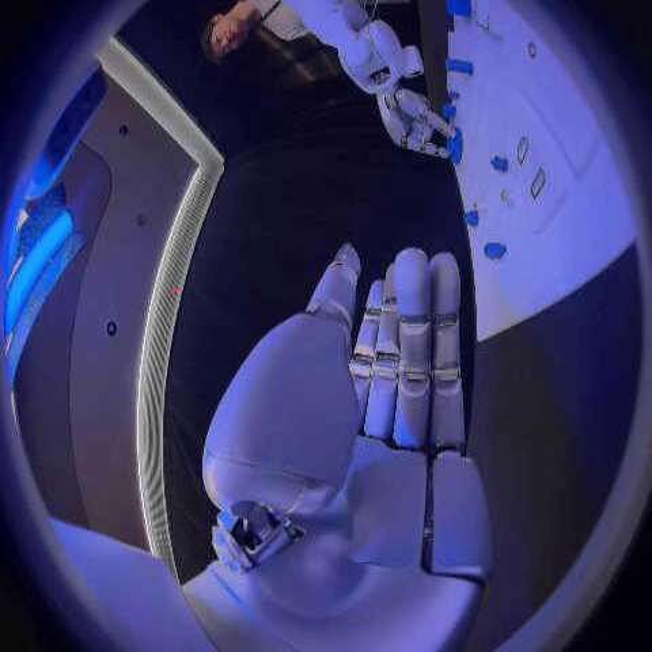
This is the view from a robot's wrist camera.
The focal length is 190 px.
Q1. How far from the point at (198,245) is the point at (485,235)? I need it in centimetres.
A1. 167.9

Q2. Could you work out the distance between the point at (211,269) and the point at (374,162)? I need it in centimetres.
A2. 107.9

Q3. depth from camera for the point at (211,269)
I need it in centimetres.
A3. 102.7

Q4. What is the distance between the camera and the point at (198,245)? I need it in centimetres.
A4. 118.9

Q5. Judging from the image, how far is the point at (237,275) from the point at (242,228)? I need it in centimetres.
A5. 25.5

Q6. Camera-to-point at (222,175) range? I need it in centimetres.
A6. 131.4

Q7. From where this photo was taken, how far away is the point at (237,275)? I need it in centimetres.
A7. 89.8

